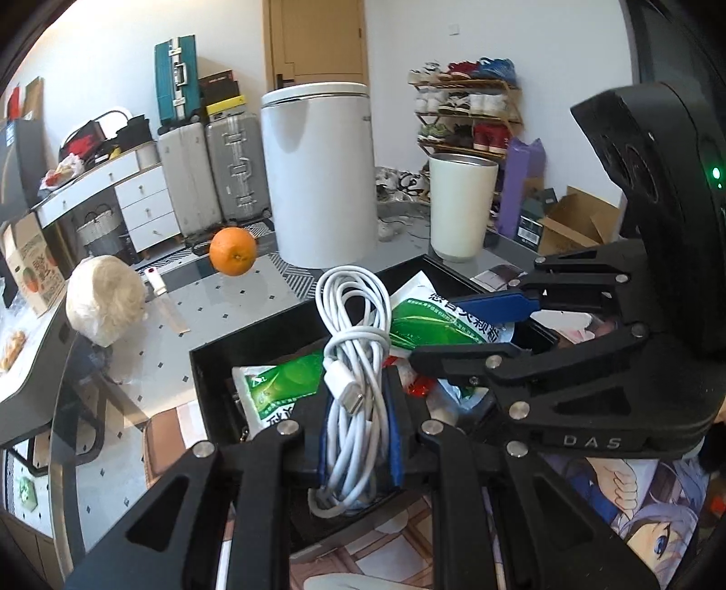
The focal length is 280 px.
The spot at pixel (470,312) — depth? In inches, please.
It's roughly 5.9 in from the lens.
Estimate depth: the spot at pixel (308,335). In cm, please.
The camera is 17.7 cm from the spot at pixel (308,335).
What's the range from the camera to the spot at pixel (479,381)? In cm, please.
Estimated at 10.7 cm.
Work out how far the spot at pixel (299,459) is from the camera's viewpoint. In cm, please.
That's 7.0 cm.
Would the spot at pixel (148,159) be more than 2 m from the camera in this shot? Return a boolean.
False
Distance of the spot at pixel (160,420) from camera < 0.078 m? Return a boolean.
False
